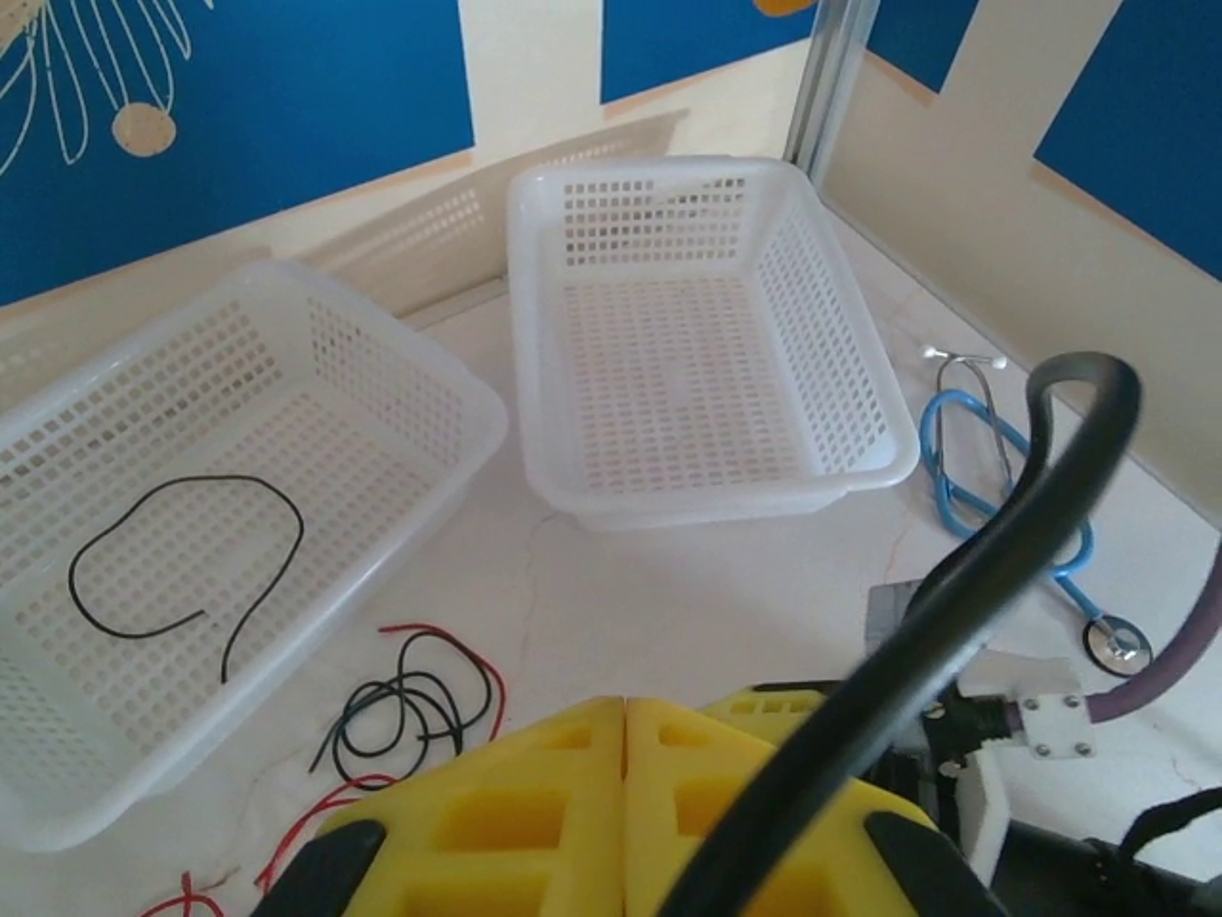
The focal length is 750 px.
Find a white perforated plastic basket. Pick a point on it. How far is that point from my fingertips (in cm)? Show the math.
Where the fingertips would meet: pixel (624, 737), depth ≈ 9.4 cm
White perforated plastic basket: pixel (707, 377), depth ≈ 65.2 cm
Forward = object depth - fingertip depth = 65.2 - 9.4 = 55.8 cm
Right of the fingertips ≈ 8.1 cm
Down from the fingertips ≈ -10.4 cm
Straight-line distance = sqrt(forward^2 + right^2 + down^2) = sqrt(55.8^2 + 8.1^2 + (-10.4)^2) = 57.3 cm
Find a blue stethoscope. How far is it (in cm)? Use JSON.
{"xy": [1117, 648], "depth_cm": 52.8}
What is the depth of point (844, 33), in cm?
73.6
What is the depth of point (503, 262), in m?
0.741
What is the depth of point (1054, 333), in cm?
71.0
